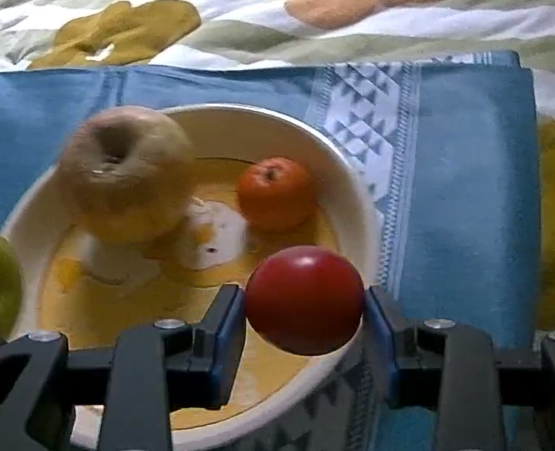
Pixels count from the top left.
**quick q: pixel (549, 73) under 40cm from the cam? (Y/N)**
N

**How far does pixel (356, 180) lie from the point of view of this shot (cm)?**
approx. 27.7cm

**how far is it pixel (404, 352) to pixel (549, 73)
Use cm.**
approx. 61.2cm

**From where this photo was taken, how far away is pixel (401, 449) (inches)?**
approx. 8.9in

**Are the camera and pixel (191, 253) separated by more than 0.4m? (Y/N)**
N

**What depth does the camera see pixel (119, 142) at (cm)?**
approx. 27.8cm

